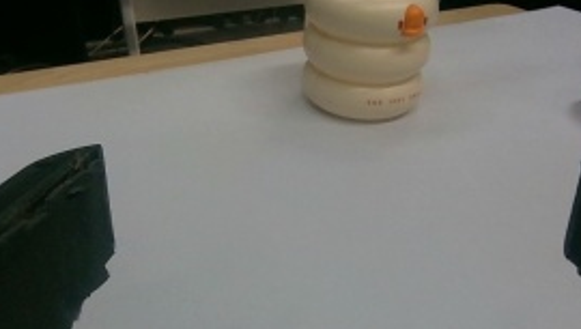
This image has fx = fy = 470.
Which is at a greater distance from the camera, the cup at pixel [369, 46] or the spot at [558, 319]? the cup at pixel [369, 46]
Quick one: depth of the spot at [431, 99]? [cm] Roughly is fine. ~41 cm
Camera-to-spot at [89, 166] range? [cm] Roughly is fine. ~8 cm
